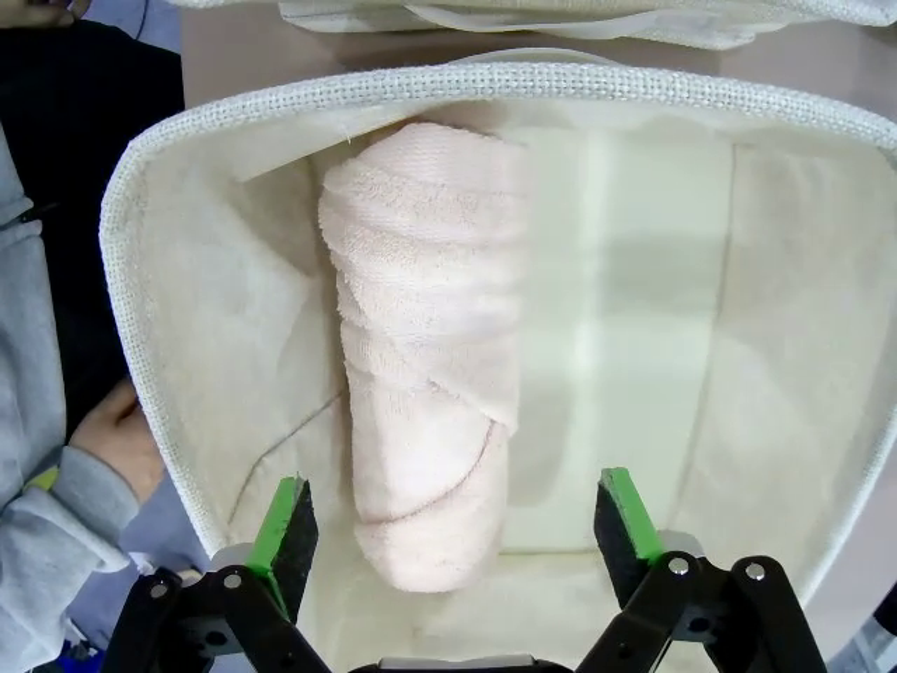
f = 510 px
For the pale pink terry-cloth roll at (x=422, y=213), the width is 68 millimeters.
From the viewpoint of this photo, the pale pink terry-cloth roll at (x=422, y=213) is 158 millimeters away.
